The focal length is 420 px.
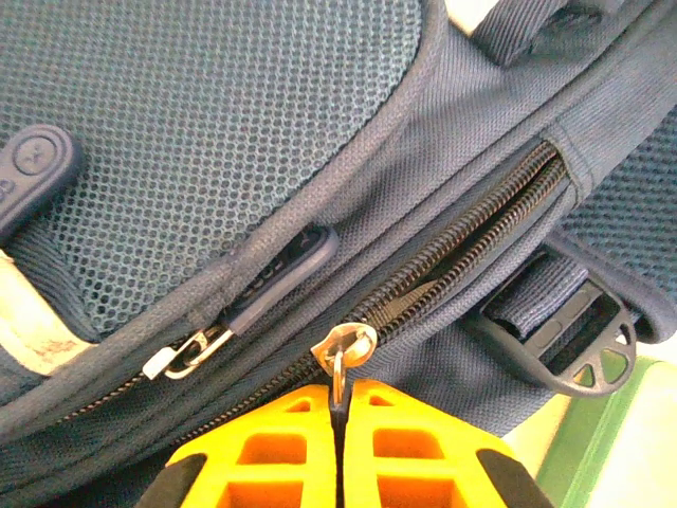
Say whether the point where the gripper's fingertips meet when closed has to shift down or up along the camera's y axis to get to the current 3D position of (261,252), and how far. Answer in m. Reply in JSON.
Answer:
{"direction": "up", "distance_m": 0.035}

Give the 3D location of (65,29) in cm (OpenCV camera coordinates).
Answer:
(-6.0, -5.0, 9.1)

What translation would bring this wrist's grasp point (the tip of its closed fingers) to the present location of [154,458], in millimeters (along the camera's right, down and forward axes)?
(-44, 14, 4)

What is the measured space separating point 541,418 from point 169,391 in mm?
120

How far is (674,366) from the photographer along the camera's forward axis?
13.3cm

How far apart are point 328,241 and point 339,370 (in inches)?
0.98

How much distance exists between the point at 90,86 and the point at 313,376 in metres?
0.08

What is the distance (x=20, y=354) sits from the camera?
7.4cm

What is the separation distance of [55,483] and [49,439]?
1.0 cm

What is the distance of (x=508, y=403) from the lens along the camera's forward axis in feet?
0.32

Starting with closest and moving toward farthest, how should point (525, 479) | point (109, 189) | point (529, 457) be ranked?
point (525, 479) → point (109, 189) → point (529, 457)

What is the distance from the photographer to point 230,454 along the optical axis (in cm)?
6.4

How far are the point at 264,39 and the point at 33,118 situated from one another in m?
0.05

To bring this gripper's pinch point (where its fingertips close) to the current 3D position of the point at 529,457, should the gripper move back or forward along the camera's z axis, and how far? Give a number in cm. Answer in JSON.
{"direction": "forward", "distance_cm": 4.5}

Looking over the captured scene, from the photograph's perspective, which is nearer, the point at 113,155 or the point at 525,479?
the point at 525,479

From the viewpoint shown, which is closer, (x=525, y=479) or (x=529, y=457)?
(x=525, y=479)

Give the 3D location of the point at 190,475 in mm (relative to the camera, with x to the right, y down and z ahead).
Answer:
(-21, 32, 59)

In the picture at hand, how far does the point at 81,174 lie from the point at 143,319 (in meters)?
0.03

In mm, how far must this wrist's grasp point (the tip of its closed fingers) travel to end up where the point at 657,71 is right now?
106

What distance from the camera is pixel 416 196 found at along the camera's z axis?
82mm

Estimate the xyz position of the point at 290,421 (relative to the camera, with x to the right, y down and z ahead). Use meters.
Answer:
(-0.008, 0.030, 0.073)

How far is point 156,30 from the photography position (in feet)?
0.29

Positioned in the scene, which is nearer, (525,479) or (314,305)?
(525,479)

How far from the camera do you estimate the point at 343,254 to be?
8.2 centimetres

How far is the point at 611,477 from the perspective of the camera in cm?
12.9

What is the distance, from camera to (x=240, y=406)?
0.09 m

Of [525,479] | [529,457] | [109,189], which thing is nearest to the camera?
[525,479]
